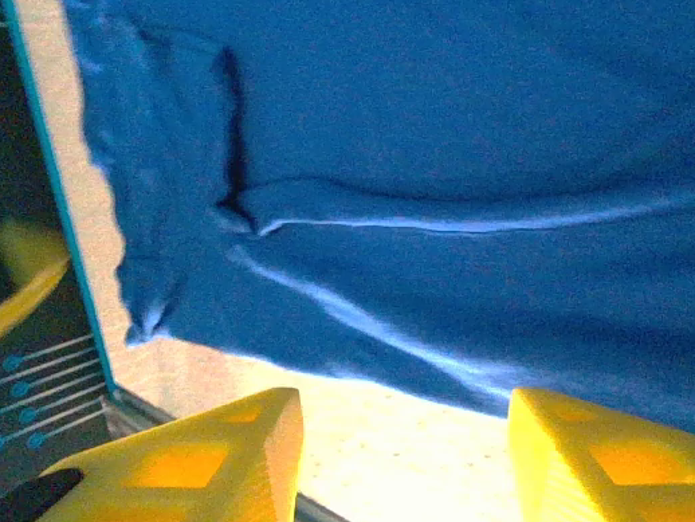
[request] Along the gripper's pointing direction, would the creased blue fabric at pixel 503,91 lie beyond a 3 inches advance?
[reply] Yes.
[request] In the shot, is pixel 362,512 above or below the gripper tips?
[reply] Below.
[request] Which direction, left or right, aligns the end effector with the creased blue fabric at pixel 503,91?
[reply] right
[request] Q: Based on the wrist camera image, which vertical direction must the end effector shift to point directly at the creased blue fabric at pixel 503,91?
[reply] up
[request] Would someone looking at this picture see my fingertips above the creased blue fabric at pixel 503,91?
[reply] No.
